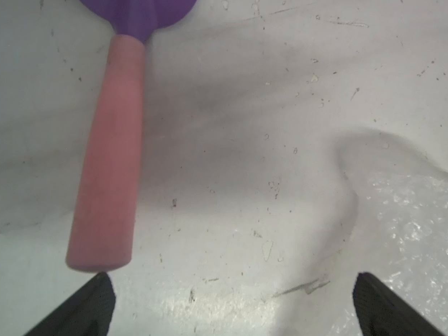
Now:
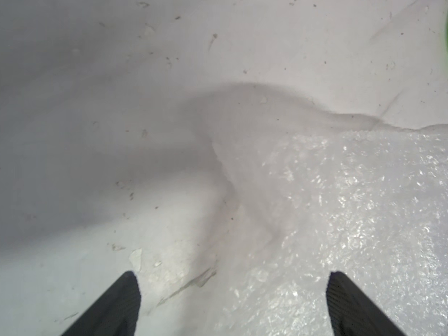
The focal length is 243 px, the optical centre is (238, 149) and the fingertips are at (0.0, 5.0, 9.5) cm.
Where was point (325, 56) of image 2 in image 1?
[441, 120]
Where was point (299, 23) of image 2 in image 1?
[423, 90]
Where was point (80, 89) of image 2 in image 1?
[263, 109]
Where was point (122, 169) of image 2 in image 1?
[274, 173]
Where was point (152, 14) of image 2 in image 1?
[319, 67]
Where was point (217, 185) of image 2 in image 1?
[337, 207]
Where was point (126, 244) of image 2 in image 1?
[263, 234]
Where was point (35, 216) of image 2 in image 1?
[214, 191]
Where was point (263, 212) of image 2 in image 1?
[371, 243]
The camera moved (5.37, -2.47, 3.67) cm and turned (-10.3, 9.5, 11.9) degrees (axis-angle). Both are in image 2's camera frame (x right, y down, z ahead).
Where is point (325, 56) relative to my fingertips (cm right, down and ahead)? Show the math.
Same point in image 1: (441, 120)
Lens distortion: small
With the camera's turn undone = (441, 120) rotated by (10.3, -9.5, -11.9) degrees = (375, 45)
Shift in x = 375 - 325 = 50 px
Pixels from centre = 375 - 238 = 137 px
Depth = (focal length * move right - pixels from centre * move ahead) / shift = (243 * 5.37 - 137 * 3.67) / 50 = (1304.91 - 502.79) / 50 = 802.12 / 50 = 16.0 cm
Right of the camera ~ 5.7 cm
Down from the camera ~ -5.7 cm
From the fingertips = (right, down, depth) - fingertips = (5.7, -5.7, 16.0) - (0.0, 5.0, 9.5) = (5.7, -10.7, 6.5) cm
Between the fingers? no
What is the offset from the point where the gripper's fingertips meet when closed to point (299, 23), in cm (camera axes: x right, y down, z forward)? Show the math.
Same point in image 1: (423, 90)
Lens distortion: small
With the camera's turn undone = (423, 90) rotated by (10.3, -9.5, -11.9) degrees = (357, 17)
Shift in x = 357 - 299 = 58 px
Pixels from centre = 357 - 238 = 119 px
Depth = (focal length * move right - pixels from centre * move ahead) / shift = (243 * 5.37 - 119 * 3.67) / 58 = (1304.91 - 436.73) / 58 = 868.18 / 58 = 15.0 cm
Right of the camera ~ 3.8 cm
Down from the camera ~ -7.2 cm
From the fingertips = (right, down, depth) - fingertips = (3.8, -7.2, 15.0) - (0.0, 5.0, 9.5) = (3.8, -12.2, 5.5) cm
Between the fingers? no
